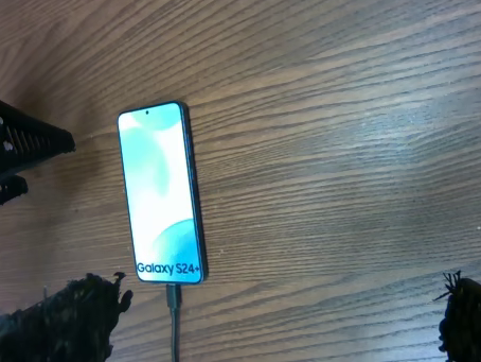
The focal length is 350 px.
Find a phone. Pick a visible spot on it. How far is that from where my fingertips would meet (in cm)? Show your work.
Where the fingertips would meet: at (284, 295), depth ≈ 9.5 cm
Phone: at (155, 133), depth ≈ 29.8 cm
Forward = object depth - fingertip depth = 29.8 - 9.5 = 20.3 cm
Right of the fingertips ≈ -11.3 cm
Down from the fingertips ≈ -6.6 cm
Total distance = sqrt(forward^2 + right^2 + down^2) = sqrt(20.3^2 + (-11.3)^2 + (-6.6)^2) = 24.2 cm
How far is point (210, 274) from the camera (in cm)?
29.7
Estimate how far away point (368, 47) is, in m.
0.240
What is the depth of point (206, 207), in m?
0.295
